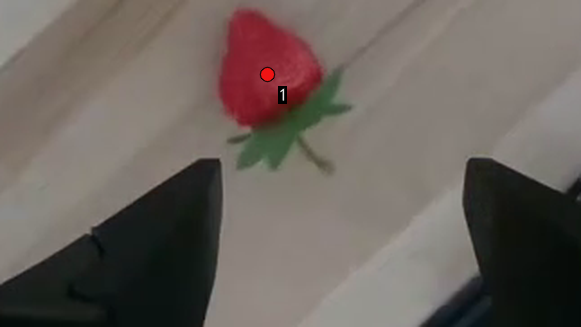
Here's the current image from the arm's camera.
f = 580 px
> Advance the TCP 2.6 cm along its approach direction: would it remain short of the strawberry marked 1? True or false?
True
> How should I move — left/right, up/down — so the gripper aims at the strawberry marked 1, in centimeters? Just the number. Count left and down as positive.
(1.8, -0.3)
